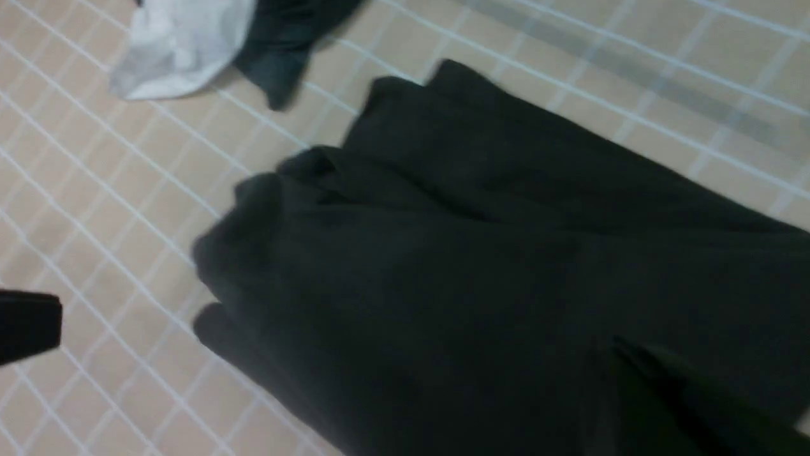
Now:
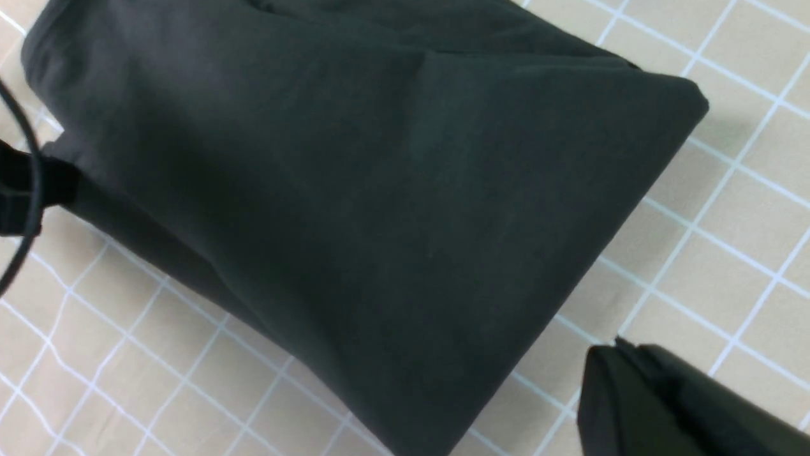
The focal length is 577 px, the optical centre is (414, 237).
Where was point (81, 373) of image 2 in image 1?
out of view
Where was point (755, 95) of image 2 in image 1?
out of view
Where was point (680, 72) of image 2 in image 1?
out of view
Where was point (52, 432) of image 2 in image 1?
out of view
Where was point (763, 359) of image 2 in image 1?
out of view
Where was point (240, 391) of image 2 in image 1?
out of view
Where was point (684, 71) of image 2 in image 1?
out of view
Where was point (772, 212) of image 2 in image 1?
out of view
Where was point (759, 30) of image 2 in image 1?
out of view
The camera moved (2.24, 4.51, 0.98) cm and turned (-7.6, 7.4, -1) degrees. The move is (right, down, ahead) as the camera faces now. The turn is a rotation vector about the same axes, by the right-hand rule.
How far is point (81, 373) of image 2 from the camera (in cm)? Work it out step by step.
Match in image 1: out of view, so can't triangulate
Depth by eye ~ 36.9 cm
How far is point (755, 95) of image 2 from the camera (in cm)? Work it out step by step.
Match in image 1: out of view, so can't triangulate
Depth by eye ~ 30.3 cm
